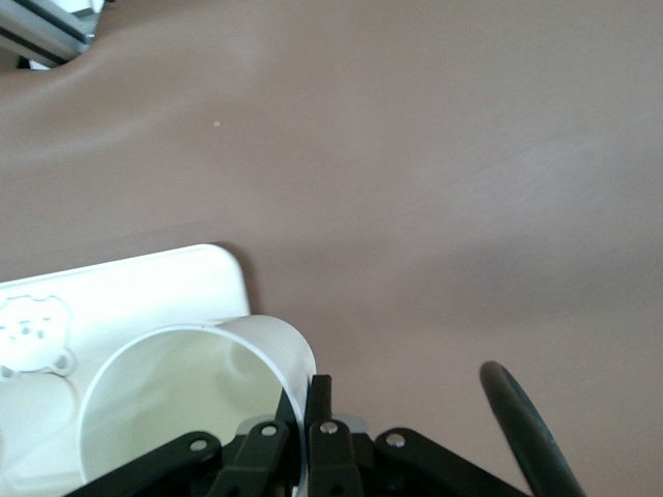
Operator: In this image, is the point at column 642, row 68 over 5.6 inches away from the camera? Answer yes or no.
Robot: yes
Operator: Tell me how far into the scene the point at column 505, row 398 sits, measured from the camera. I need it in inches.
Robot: 5.2
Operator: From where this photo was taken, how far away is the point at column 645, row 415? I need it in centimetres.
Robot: 33.2
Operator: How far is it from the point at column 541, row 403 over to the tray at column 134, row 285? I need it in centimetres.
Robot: 38.1
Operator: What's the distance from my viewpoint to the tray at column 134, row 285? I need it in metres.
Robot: 0.376
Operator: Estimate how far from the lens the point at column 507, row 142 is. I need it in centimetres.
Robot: 33.3
